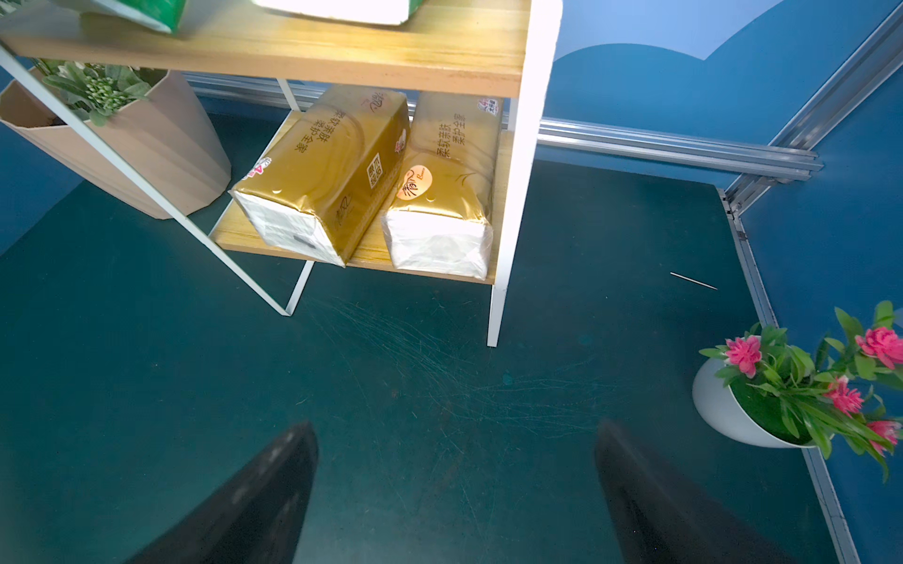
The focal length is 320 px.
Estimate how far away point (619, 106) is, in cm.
50.9
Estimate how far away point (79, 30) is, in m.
0.17
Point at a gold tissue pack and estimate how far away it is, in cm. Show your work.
Pixel: (437, 228)
Opposite edges: (398, 178), (491, 189)
Size in the image = √((491 − 398)² + (189 − 178)²) = 94 px
Actual size ≈ 7.2 cm
Distance from the camera = focal length × actual size / size in the image = 320 × 7.2 / 94 = 24.5 cm
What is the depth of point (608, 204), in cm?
55.4
